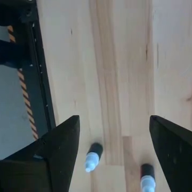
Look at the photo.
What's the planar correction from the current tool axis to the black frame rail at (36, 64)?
The alignment correction needed for the black frame rail at (36, 64) in the gripper's own frame is 0.101 metres to the left and 0.012 metres up.
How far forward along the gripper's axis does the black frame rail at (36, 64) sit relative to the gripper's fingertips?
Moving straight along its axis, the tool tip reaches the level of the black frame rail at (36, 64) after 0.142 metres.
